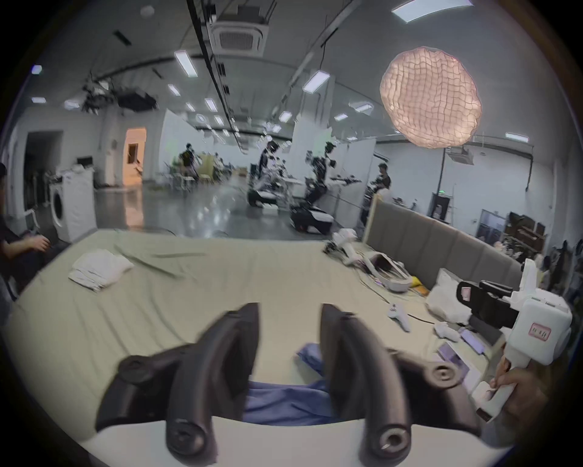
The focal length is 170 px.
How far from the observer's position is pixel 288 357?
1.141ft

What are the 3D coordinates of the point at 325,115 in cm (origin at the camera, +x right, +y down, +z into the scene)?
(121.9, -422.6, 515.9)

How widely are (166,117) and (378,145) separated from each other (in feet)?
31.75

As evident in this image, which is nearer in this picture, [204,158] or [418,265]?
[418,265]

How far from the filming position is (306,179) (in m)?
3.67

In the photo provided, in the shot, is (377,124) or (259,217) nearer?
(259,217)

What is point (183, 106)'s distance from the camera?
15.485ft

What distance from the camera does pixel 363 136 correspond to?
21.898 ft

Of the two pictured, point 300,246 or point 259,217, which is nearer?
point 300,246

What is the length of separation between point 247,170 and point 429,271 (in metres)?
7.01

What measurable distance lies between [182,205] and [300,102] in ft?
18.50

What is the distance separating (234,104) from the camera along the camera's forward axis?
18.630 ft

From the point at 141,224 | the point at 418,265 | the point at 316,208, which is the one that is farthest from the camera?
the point at 316,208

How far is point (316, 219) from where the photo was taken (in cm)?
270.0

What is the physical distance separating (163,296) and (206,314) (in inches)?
6.57

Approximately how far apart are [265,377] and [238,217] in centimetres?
296.2

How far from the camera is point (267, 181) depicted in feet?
13.03

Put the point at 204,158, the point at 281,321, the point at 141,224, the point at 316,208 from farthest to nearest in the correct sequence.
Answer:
the point at 204,158
the point at 316,208
the point at 141,224
the point at 281,321

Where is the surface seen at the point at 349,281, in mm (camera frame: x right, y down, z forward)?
(261, 216, 729)

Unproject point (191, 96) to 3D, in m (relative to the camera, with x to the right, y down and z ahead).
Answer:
(-3.897, -5.332, 4.489)

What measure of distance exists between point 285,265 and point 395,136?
27.520 feet

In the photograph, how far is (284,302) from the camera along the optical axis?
1.784 feet

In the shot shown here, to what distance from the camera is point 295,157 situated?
552.0cm
